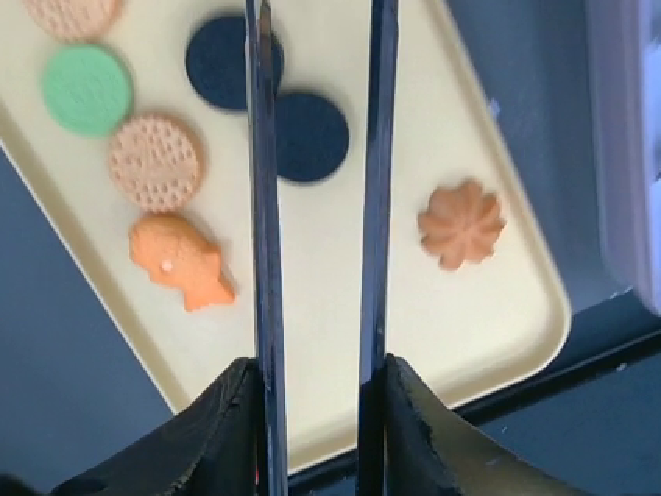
Operator: Checking: how far is pixel [103, 417] from my camera right now?
A. 16.7 centimetres
B. 35.8 centimetres
Robot: B
Operator: Checking: how far is pixel [345, 231] from my camera right now?
A. 48.7 centimetres
B. 31.9 centimetres
Robot: B
Operator: Checking: how far is pixel [81, 216] from my camera right now?
A. 32.3 centimetres
B. 147.4 centimetres
C. 69.0 centimetres
Robot: A
Operator: Checking: how far is pixel [130, 80] from my camera right now?
A. 30.2 centimetres
B. 7.0 centimetres
C. 14.6 centimetres
Robot: A
Operator: Checking: how far is pixel [633, 269] from my camera right now?
A. 16.6 centimetres
B. 47.4 centimetres
C. 9.8 centimetres
D. 28.1 centimetres
Robot: D
Operator: Checking: how far is pixel [170, 58] from my camera right now?
A. 47.5 centimetres
B. 75.0 centimetres
C. 118.5 centimetres
D. 30.1 centimetres
Robot: D
Operator: How far from the camera would you say pixel [348, 194] is?
A. 31.4 centimetres
B. 15.0 centimetres
C. 21.7 centimetres
D. 45.4 centimetres
Robot: A
